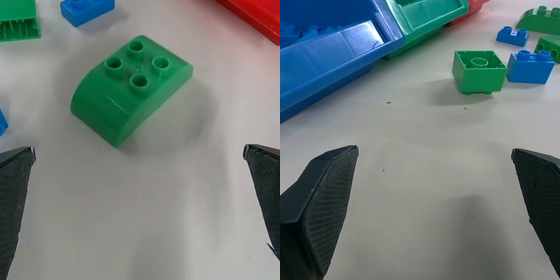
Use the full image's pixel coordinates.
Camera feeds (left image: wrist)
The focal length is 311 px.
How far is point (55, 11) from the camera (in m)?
0.209
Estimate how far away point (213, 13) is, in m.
0.212
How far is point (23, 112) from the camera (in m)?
0.165
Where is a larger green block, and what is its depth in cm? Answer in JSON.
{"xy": [129, 85], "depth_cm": 14.8}
